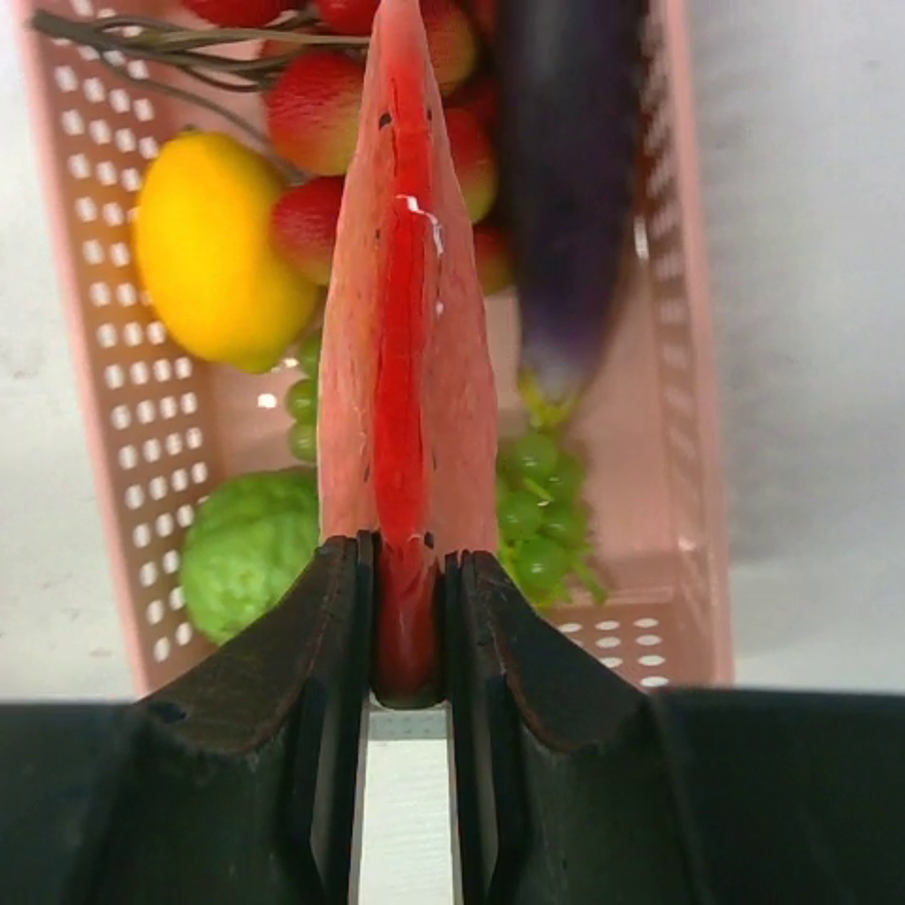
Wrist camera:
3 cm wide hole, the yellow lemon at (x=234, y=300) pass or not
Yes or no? no
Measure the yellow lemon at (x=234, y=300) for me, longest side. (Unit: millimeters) 89 mm
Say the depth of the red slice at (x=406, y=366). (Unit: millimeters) 143 mm
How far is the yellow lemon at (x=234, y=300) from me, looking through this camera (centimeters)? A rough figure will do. 30 cm
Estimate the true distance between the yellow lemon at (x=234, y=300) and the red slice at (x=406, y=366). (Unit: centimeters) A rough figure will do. 17 cm
